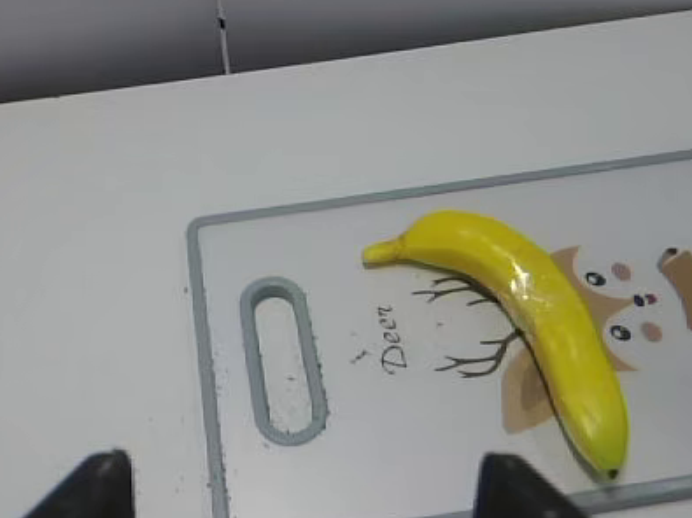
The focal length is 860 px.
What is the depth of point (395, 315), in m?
0.506
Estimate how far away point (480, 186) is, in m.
0.559
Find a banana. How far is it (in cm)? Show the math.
Position in the image: (484, 249)
Edges: (415, 222), (626, 412)
Apparent size = √((626 − 415)² + (412 − 222)²) = 284 px
Physical size ≈ 16.1 cm
Depth = focal length × physical size ÷ apparent size = 860 × 16.1 ÷ 284 = 48.8 cm
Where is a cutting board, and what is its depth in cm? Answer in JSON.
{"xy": [360, 389], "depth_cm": 48.0}
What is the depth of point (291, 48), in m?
0.671
